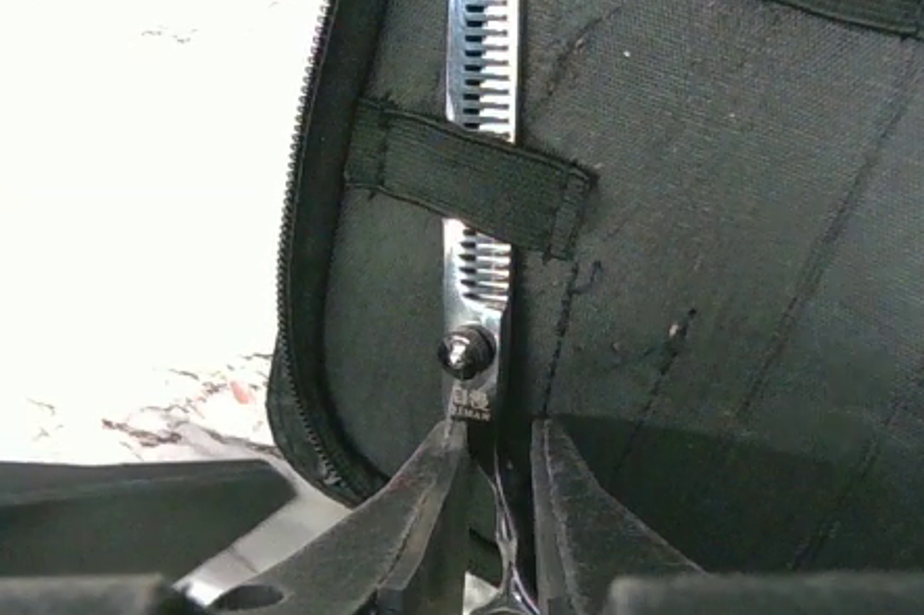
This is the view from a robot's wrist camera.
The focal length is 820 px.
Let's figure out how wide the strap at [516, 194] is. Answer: Just about 1.4 centimetres.
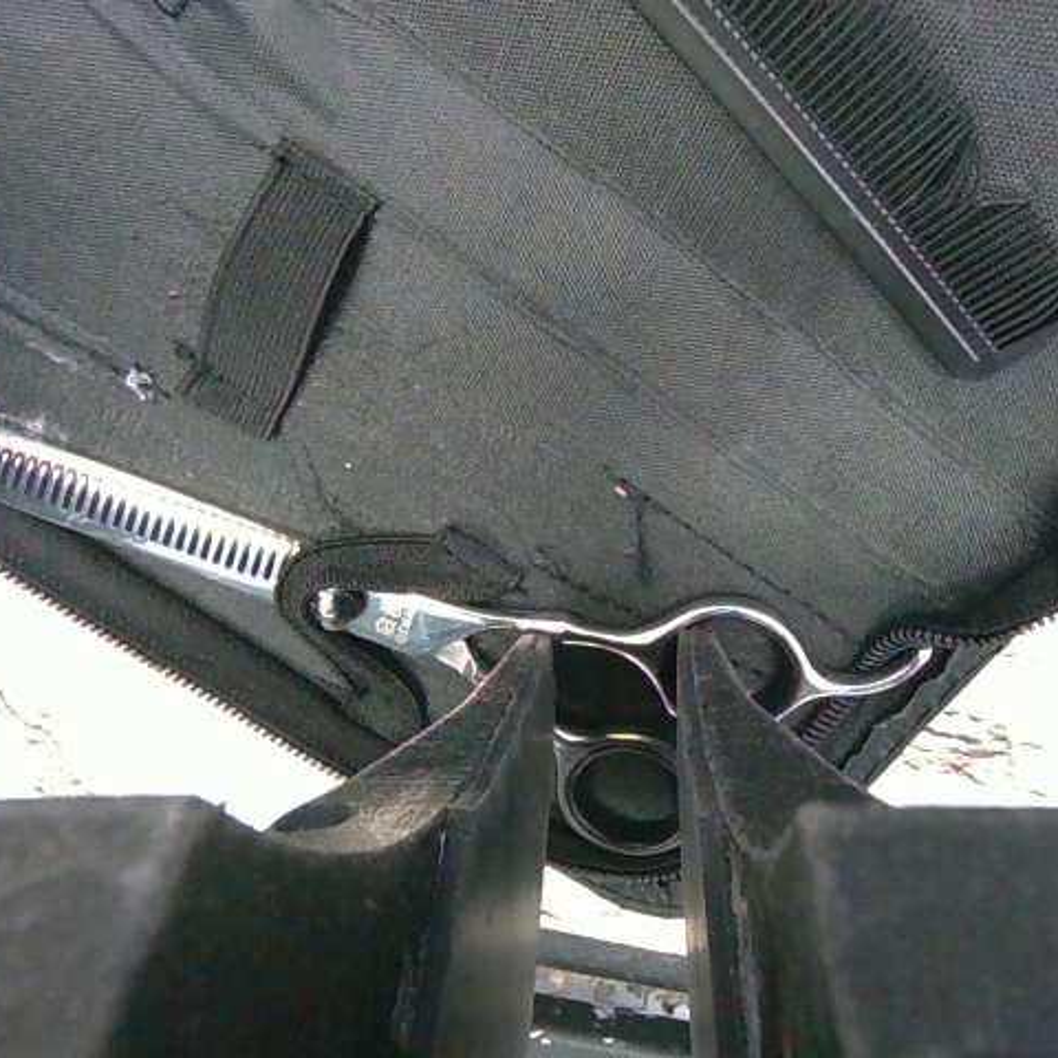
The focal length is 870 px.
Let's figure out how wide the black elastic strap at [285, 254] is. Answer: Just about 1.7 centimetres.
